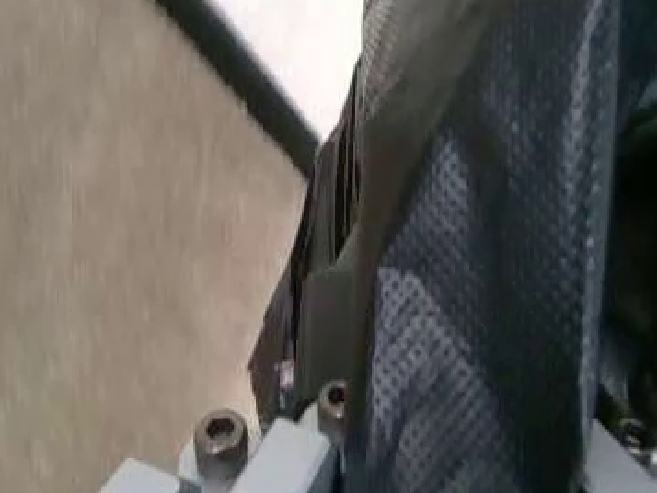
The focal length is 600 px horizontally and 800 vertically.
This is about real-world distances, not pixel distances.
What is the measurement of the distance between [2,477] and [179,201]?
24.8 cm

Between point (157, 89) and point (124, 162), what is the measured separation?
0.237 ft

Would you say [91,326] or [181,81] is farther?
[181,81]

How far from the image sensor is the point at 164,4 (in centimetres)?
60.0

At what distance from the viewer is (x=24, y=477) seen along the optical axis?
46.1 cm

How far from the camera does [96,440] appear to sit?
51.1 cm

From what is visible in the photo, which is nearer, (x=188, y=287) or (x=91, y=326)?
(x=91, y=326)

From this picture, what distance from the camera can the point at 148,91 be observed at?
0.589m

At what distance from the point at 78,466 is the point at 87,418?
3.0 cm

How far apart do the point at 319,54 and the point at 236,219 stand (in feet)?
0.540

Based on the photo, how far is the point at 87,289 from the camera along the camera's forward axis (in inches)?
20.41

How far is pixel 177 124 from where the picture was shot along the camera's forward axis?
613mm

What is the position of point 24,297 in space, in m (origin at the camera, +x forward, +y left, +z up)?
(0.477, 0.243, -0.031)

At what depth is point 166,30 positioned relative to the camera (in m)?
0.614

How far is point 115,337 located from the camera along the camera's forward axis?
53.3 cm

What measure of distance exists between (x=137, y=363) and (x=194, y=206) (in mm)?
137

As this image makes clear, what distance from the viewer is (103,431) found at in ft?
1.693

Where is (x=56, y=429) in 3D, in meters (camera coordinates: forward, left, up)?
(0.484, 0.222, -0.113)

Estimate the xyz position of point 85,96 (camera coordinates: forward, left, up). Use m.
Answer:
(0.536, 0.218, 0.101)

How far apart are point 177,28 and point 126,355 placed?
0.257 m
